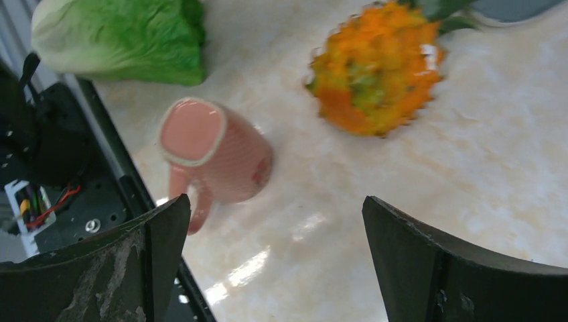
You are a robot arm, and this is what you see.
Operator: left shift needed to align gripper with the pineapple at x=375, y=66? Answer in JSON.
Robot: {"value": false}
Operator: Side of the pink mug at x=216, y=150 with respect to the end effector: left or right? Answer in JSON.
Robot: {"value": "left"}
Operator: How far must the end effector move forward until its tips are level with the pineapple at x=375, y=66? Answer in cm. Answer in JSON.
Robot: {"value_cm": 10.0}
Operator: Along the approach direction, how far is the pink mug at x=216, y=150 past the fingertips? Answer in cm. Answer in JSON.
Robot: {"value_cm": 5.4}
